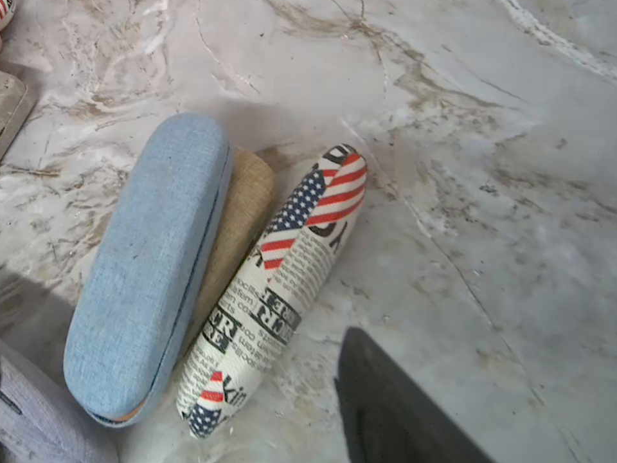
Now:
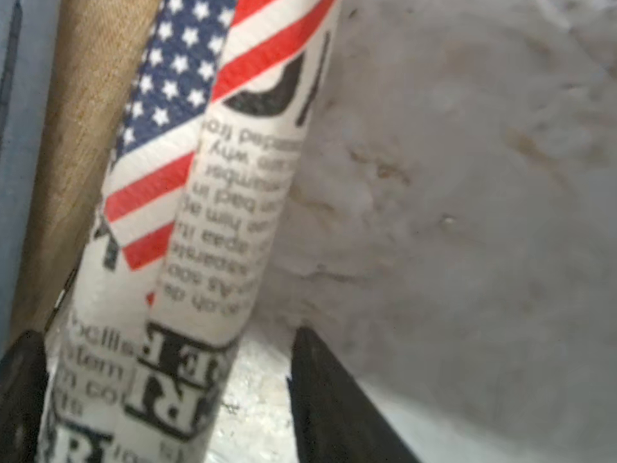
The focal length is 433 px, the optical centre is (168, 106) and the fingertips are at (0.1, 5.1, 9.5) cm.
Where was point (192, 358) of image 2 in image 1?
[277, 305]
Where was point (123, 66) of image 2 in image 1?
[246, 222]
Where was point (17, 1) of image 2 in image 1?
[217, 190]
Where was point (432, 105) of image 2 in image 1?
[378, 263]
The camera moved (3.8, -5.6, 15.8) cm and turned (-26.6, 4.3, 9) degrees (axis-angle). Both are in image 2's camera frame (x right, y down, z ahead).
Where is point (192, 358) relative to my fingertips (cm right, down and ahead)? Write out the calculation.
Same point in image 1: (277, 305)
Lens distortion: small
With the camera's turn undone = (277, 305) rotated by (26.6, -4.3, -9) degrees = (247, 76)
Parallax in y = 76 - 358 = -282 px
Pixels from centre = 76 - 106 = -30 px
Depth = (focal length * move down - pixels from centre * move ahead) / parallax = (433 * (-5.6) - (-30) * 15.8) / (-282) = (-2424.8 - (-474)) / (-282) = -1950.8 / (-282) = 6.9 cm
Right of the camera: about 0.4 cm
Down from the camera: about 3.8 cm
Offset = (right, down, depth) - fingertips = (0.4, 3.8, 6.9) - (0.1, 5.1, 9.5) = (0.3, -1.3, -2.6) cm
Would the fingertips close on that exact spot? no
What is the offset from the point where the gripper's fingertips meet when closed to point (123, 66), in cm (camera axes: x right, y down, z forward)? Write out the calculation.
Same point in image 1: (246, 222)
Lens distortion: small
With the camera's turn undone = (246, 222) rotated by (26.6, -4.3, -9) degrees = (213, 7)
Parallax in x = 213 - 123 = 90 px
Pixels from centre = 213 - 168 = 45 px
Depth = (focal length * move right - pixels from centre * move ahead) / parallax = (433 * 3.8 - 45 * 15.8) / 90 = (1645.4 - 711) / 90 = 934.4 / 90 = 10.4 cm
Right of the camera = (x - centre x) * depth / focal length = (123 - 168) * 10.4 / 433 = -1.1 cm
Down from the camera = (y - centre y) * depth / focal length = (66 - 106) * 10.4 / 433 = -1.0 cm
Offset = (right, down, depth) - fingertips = (-1.1, -1.0, 10.4) - (0.1, 5.1, 9.5) = (-1.2, -6.1, 0.9) cm
Would the fingertips close on that exact spot? no
